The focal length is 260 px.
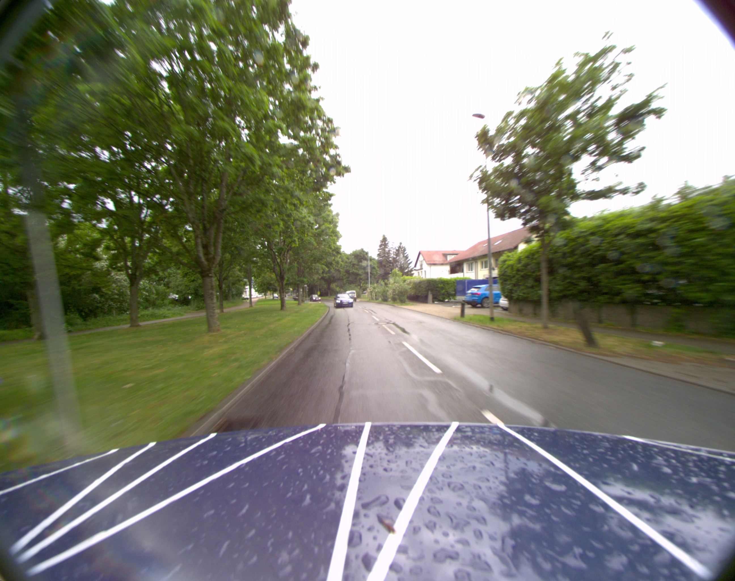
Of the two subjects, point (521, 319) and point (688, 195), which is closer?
point (688, 195)

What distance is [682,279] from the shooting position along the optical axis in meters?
6.39

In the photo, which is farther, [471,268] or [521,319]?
[471,268]

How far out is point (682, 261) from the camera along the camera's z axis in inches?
246

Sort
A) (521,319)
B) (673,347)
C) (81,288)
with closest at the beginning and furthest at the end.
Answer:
(673,347)
(521,319)
(81,288)

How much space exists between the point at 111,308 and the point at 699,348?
32.1m

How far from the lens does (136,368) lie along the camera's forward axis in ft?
18.6

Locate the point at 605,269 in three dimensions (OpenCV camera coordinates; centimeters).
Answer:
(751, -75, 818)

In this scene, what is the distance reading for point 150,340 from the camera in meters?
9.36

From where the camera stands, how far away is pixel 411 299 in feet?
111

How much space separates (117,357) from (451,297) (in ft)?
82.5

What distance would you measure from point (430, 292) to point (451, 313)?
35.2ft

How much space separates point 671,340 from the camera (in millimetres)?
6372

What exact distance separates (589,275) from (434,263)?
161ft

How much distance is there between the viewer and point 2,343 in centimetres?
1289

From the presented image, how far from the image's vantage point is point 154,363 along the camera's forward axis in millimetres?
6028

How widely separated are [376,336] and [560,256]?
24.8 ft

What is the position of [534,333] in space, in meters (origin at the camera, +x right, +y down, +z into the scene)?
(4.98, 1.22, 7.80)

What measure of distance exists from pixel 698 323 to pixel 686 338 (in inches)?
17.7

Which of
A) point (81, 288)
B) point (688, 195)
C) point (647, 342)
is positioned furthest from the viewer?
point (81, 288)

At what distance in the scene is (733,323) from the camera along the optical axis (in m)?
5.78

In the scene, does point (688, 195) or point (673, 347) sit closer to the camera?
point (673, 347)

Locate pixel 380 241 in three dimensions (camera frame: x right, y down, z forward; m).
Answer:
(3.24, -13.99, 69.62)
